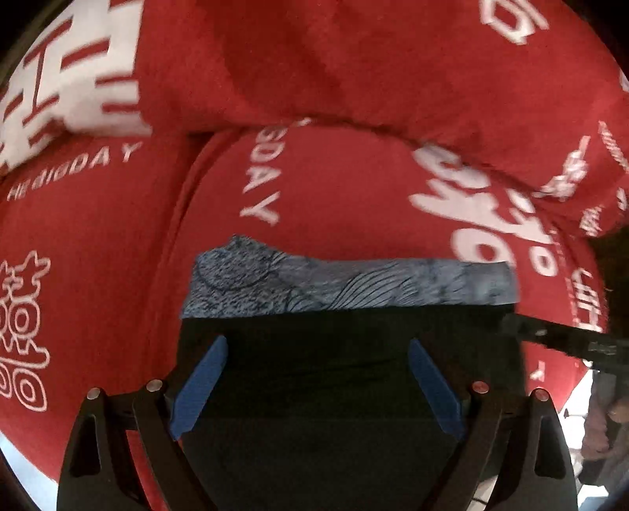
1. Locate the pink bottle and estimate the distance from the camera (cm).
No pink bottle in this image.
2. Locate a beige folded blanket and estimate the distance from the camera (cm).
Not in the image.
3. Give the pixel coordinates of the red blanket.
(334, 189)
